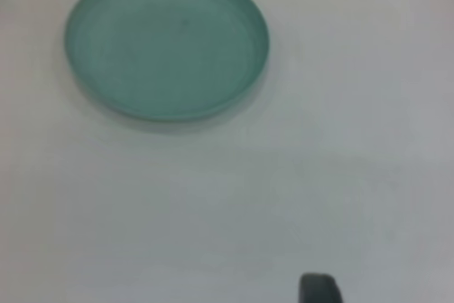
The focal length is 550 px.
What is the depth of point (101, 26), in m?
0.57
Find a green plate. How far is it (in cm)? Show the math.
Position in the image: (166, 42)
Opposite edges: (64, 44), (268, 44)
Apparent size = 268 − 64 = 204 px
Real size ≈ 20.3 cm
Distance from the camera = focal length × real size ÷ apparent size = 550 × 20.3 ÷ 204 = 54.7 cm
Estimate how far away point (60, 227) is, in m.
0.46
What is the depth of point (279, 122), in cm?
52.5
